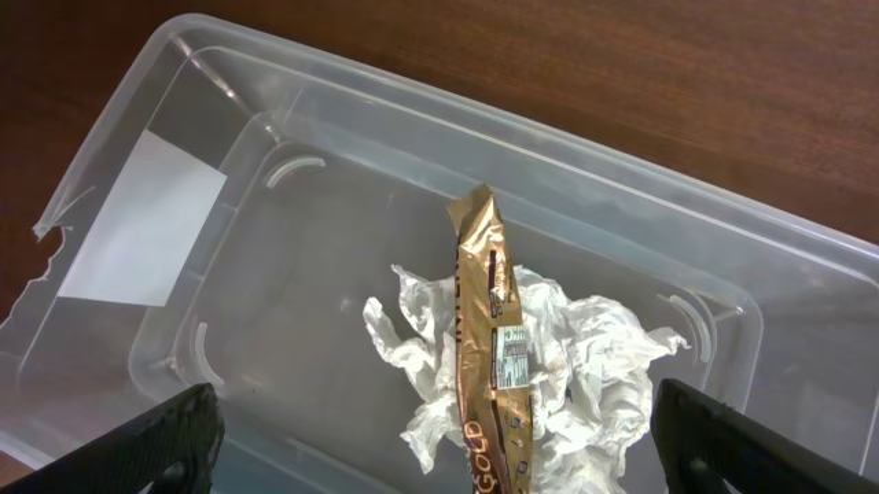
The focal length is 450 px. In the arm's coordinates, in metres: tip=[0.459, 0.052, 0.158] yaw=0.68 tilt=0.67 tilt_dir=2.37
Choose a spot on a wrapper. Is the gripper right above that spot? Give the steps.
Wrapper: pixel (484, 316)
Going straight down, the gripper lands at: (459, 371)
Offset right in the image ≈ 0.012 m
Offset up in the image ≈ 0.025 m
Image right, in the arm's axes = (cos(yaw), sin(yaw)) = (cos(0.68), sin(0.68)) = (0.778, 0.629)
Image up, in the arm's axes = (-sin(yaw), cos(yaw)) = (-0.629, 0.778)
Move = offset right * image right + offset up * image up = 0.012 * (0.778, 0.629) + 0.025 * (-0.629, 0.778) = (-0.006, 0.027) m
Goal = tip + move = (0.459, 0.052) + (-0.006, 0.027) = (0.453, 0.079) m
Length of the move = sqrt((-0.006)^2 + 0.027^2) = 0.028 m
Lined up (within 0.02 m)? 0.028 >= 0.02, so no
